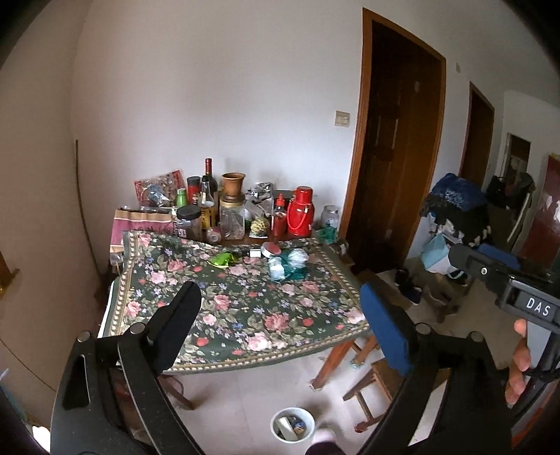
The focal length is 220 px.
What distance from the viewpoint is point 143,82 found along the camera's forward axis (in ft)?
2.166

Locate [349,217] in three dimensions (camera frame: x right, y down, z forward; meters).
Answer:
(0.446, -0.054, 1.343)

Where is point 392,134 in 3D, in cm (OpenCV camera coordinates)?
(100.9, -81.2, 161.8)

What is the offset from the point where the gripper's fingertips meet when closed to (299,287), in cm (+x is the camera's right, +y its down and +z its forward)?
(5.8, 14.6, 47.6)

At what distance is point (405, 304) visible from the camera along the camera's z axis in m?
0.884

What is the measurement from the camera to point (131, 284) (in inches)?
20.33

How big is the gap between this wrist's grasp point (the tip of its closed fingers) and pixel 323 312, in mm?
450

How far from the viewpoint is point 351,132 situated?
1.068m

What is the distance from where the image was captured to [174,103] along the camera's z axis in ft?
2.513

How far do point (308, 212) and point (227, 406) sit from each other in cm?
101.6

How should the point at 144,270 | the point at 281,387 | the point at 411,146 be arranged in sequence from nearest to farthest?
1. the point at 144,270
2. the point at 281,387
3. the point at 411,146

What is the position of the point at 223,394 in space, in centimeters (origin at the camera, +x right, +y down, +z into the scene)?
(-29.1, 86.3, 81.9)

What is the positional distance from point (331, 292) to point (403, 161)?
1556 millimetres

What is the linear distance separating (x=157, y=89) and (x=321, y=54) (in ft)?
2.651

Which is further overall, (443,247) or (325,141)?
(443,247)

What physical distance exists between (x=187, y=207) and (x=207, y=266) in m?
0.223

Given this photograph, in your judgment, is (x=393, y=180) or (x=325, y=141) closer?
(x=325, y=141)

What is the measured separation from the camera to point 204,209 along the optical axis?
2.593 feet

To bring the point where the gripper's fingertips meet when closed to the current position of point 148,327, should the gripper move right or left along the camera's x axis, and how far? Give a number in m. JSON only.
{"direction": "left", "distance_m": 0.053}

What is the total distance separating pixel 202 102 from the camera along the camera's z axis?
806 mm

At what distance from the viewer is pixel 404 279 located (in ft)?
5.294

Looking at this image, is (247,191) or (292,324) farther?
(247,191)

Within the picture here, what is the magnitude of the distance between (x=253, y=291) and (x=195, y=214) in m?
0.319

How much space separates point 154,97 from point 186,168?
38.8 centimetres

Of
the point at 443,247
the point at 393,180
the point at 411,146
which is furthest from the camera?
the point at 393,180

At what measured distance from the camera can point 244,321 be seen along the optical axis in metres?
0.484

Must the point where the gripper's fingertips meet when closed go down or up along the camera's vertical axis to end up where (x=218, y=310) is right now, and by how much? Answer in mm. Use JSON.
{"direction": "down", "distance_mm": 183}
